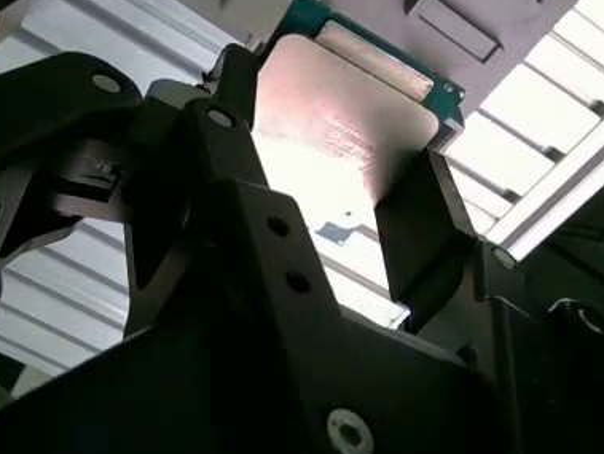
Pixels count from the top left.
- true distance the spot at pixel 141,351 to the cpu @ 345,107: 90 millimetres
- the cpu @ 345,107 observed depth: 147 millimetres
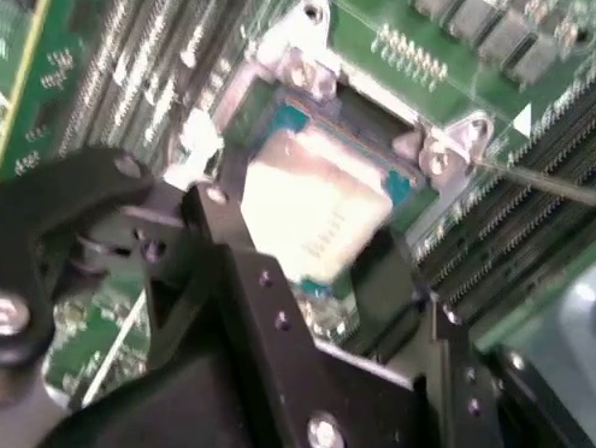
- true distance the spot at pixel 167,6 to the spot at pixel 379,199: 80 millimetres
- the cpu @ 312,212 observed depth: 147 millimetres
